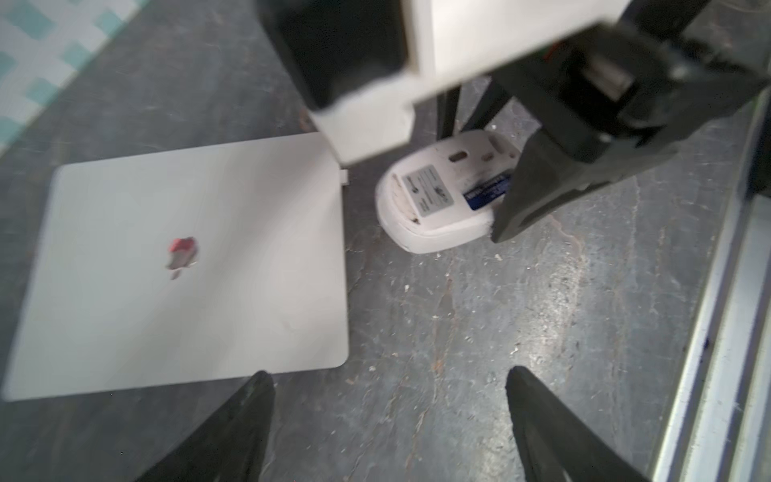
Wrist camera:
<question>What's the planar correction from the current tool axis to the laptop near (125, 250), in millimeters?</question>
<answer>Left 261 mm; down 46 mm.</answer>
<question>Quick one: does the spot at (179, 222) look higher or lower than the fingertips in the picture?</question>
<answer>Higher.</answer>
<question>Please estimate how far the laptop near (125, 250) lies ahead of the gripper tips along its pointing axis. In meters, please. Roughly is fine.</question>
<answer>0.17 m.</answer>
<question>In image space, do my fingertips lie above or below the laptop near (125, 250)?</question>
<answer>Below.</answer>
